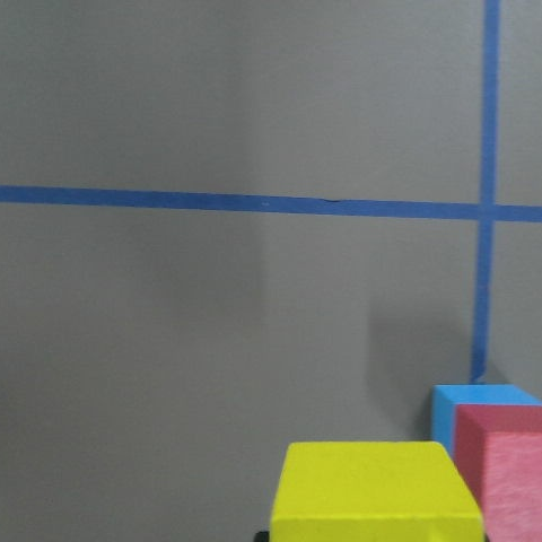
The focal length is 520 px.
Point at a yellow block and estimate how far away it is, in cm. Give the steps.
Location: (344, 491)
Endpoints: (278, 491), (469, 491)
Size in pixels = 469 - 278 = 191 px
Physical size ~ 4.9 cm
Distance from the camera = focal length * physical size / size in pixels = 520 * 4.9 / 191 = 13.3 cm
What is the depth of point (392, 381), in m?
0.327
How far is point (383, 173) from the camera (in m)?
0.324
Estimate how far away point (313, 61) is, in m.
0.321
